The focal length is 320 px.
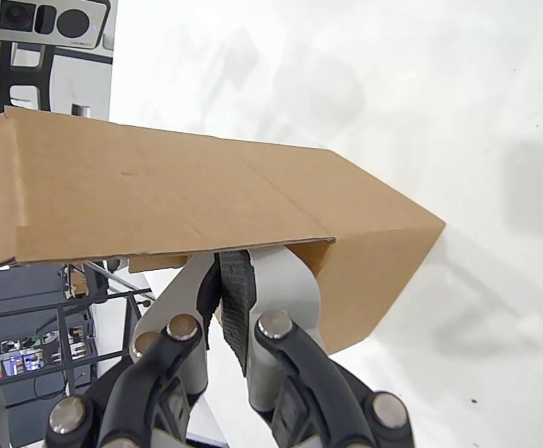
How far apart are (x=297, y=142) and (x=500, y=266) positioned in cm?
13.8

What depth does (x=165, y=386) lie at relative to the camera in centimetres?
7.2

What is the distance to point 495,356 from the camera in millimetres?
135

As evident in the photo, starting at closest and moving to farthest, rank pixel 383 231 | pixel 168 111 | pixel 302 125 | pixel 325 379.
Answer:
pixel 325 379
pixel 383 231
pixel 302 125
pixel 168 111

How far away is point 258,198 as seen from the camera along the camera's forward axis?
11.1 centimetres

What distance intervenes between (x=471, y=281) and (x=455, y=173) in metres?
0.048

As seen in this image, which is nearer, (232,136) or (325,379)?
(325,379)

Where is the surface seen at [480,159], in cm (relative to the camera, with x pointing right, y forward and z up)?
(8.7, 13.8, 2.7)

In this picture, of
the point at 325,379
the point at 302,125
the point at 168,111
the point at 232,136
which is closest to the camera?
the point at 325,379

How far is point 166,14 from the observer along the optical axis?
36.9 cm

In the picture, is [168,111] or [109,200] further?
[168,111]

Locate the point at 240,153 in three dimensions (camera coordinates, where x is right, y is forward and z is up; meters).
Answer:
(-0.015, 0.144, 0.031)

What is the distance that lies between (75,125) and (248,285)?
8.6 cm

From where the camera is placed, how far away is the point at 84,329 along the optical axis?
12.065ft

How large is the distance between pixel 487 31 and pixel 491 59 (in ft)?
0.038

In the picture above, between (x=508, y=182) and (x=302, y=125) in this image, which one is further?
(x=302, y=125)

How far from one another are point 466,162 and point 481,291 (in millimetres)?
56

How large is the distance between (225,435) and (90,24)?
371 millimetres

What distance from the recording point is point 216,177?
11.4 centimetres

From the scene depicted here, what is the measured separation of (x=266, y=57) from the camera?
9.47 inches

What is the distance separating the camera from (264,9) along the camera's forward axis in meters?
0.239

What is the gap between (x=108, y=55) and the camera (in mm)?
742

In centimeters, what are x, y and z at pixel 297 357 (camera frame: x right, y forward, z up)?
(0.6, 7.5, -3.2)
